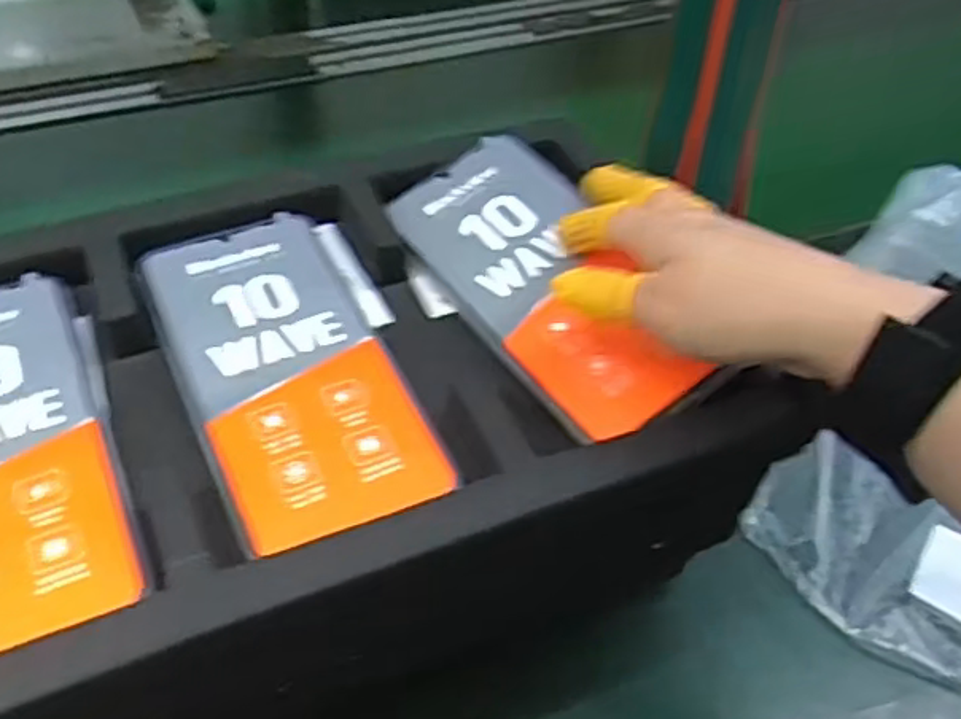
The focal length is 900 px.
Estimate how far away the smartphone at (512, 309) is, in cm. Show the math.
Edges: (449, 163), (650, 422)
Actual size across the line of sight ~ 14.2 cm
Size in pixels = sqrt((650 - 449)**2 + (422 - 163)**2) = 328 px
Distance = focal length * actual size / size in pixels = 900 * 14.2 / 328 = 39.0 cm
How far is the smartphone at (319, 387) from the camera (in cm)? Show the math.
Edges: (236, 230), (356, 527)
Actual size across the line of sight ~ 12.8 cm
Size in pixels = sqrt((356 - 236)**2 + (527 - 230)**2) = 320 px
Distance = focal length * actual size / size in pixels = 900 * 12.8 / 320 = 36.0 cm
